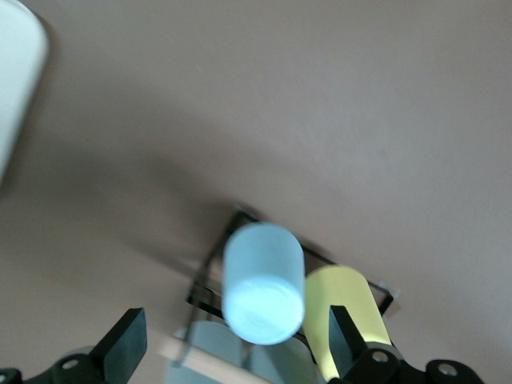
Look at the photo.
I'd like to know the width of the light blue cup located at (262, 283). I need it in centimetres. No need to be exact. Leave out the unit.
6

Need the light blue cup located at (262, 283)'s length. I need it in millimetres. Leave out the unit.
106

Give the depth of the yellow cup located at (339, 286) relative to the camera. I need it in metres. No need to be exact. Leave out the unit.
0.28

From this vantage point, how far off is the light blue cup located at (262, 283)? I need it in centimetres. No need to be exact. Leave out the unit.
22

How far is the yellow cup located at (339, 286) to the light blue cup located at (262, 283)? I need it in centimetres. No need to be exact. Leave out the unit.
10

